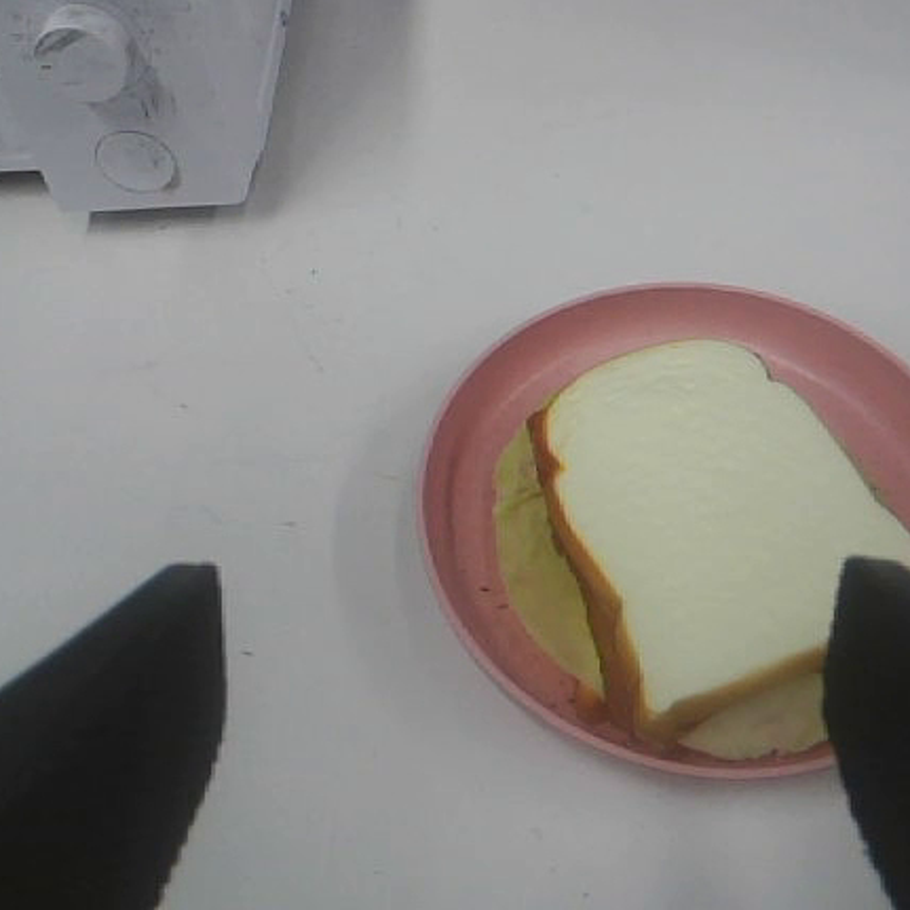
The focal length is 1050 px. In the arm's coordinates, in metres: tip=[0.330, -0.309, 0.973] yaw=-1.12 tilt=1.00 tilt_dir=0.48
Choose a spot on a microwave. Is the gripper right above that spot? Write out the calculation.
Microwave: pixel (87, 43)
Spot straight below the gripper: below the picture
Gap right in the picture ≈ -0.179 m
Gap up in the picture ≈ 0.318 m
Picture right, in the arm's axes = (cos(yaw), sin(yaw)) = (cos(-1.12), sin(-1.12)) = (0.436, -0.900)
Picture up, in the arm's axes = (-sin(yaw), cos(yaw)) = (0.900, 0.436)
Move = gap right × picture right + gap up × picture up = -0.179 × (0.436, -0.900) + 0.318 × (0.900, 0.436) = (0.208, 0.300) m
New position = tip + move = (0.330, -0.309) + (0.208, 0.300) = (0.538, -0.009) m
Distance to move = √(0.208² + 0.300²) = 0.365 m
Lined up (within 0.02 m)? 0.365 ≥ 0.02, so no
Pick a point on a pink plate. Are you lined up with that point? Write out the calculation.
Pink plate: pixel (875, 404)
Spot straight below the gripper: below the picture
Gap right in the picture ≈ 0.139 m
Gap up in the picture ≈ 0.193 m
Picture right, in the arm's axes = (cos(yaw), sin(yaw)) = (cos(-1.12), sin(-1.12)) = (0.436, -0.900)
Picture up, in the arm's axes = (-sin(yaw), cos(yaw)) = (0.900, 0.436)
Move = gap right × picture right + gap up × picture up = 0.139 × (0.436, -0.900) + 0.193 × (0.900, 0.436) = (0.234, -0.041) m
New position = tip + move = (0.330, -0.309) + (0.234, -0.041) = (0.564, -0.350) m
Distance to move = √(0.234² + (-0.041)²) = 0.238 m
Lined up (within 0.02 m)? 0.238 ≥ 0.02, so no
